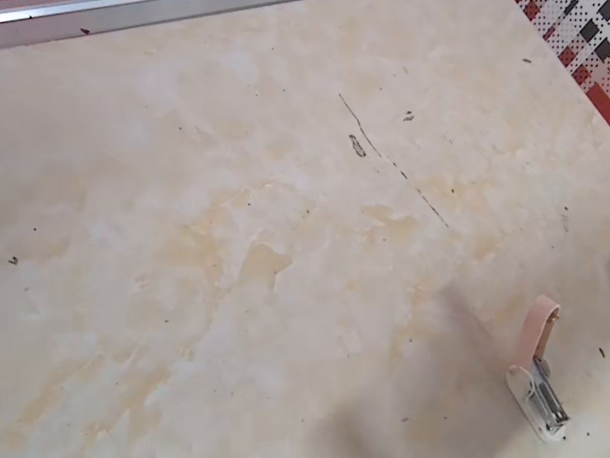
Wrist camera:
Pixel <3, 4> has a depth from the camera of 18 in.
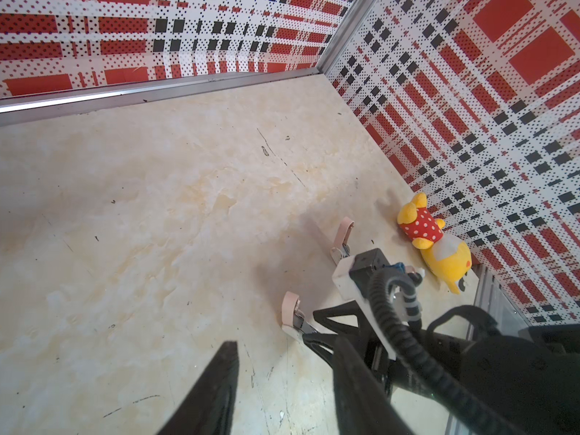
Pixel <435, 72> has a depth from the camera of 24 in.
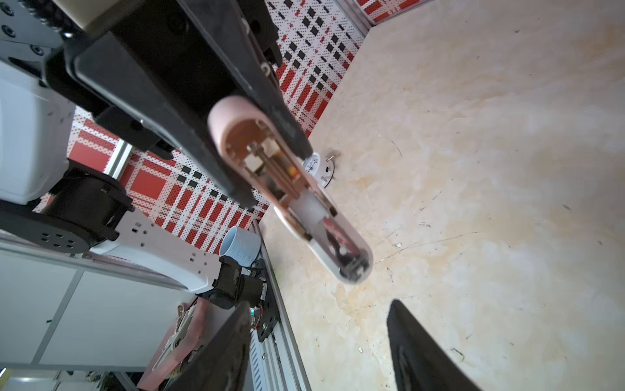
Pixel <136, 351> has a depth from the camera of 33 in.
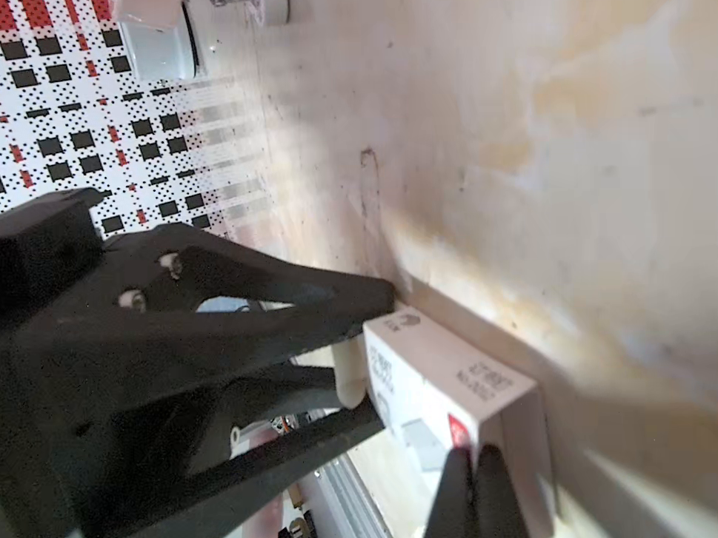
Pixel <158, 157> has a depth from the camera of 30 in.
